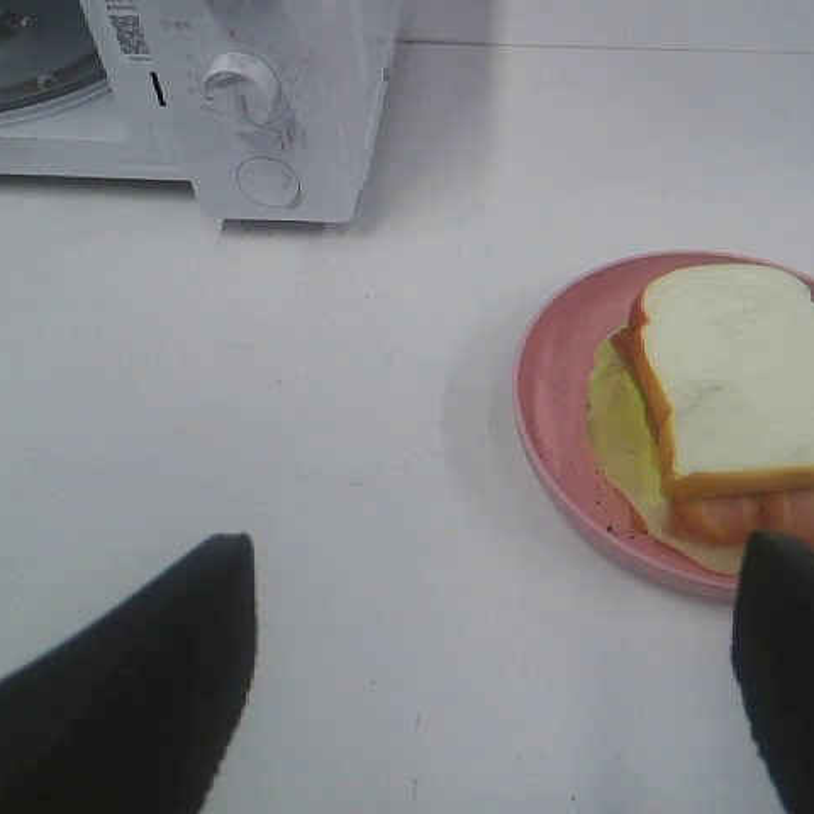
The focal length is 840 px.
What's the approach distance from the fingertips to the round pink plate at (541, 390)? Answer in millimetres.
302

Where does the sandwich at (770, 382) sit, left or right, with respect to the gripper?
right

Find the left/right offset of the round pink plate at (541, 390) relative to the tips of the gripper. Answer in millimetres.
right by 29

